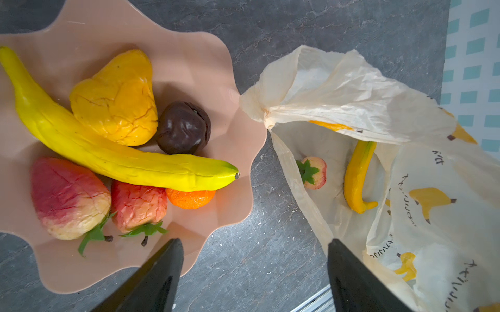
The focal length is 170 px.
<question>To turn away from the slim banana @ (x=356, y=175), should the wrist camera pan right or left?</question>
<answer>Left</answer>
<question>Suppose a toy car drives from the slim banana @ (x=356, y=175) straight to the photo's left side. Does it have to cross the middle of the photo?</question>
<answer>Yes</answer>
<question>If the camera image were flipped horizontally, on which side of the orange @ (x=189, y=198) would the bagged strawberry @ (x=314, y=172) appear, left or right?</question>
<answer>Left</answer>
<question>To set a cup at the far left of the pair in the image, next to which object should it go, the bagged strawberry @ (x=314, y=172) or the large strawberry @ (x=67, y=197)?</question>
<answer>The large strawberry</answer>
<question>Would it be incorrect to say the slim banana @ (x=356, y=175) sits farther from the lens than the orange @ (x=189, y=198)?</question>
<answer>No</answer>
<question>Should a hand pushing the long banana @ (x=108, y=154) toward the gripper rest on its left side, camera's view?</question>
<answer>Yes</answer>
